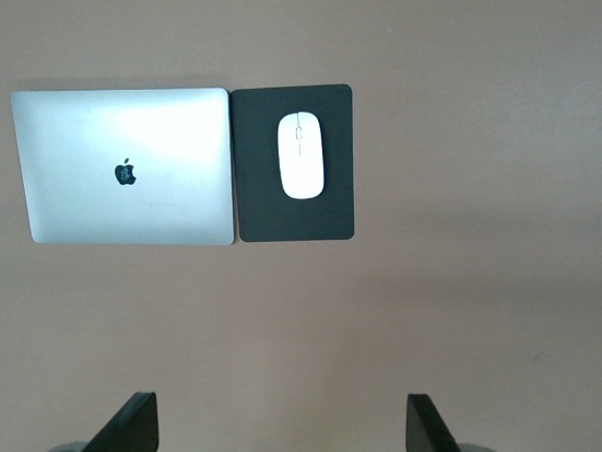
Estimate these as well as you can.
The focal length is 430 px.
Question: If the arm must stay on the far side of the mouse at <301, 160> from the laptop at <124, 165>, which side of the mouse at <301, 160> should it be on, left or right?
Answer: Right

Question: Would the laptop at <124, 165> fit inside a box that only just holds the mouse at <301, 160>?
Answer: No

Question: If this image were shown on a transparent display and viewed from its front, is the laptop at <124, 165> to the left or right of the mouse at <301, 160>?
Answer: Left

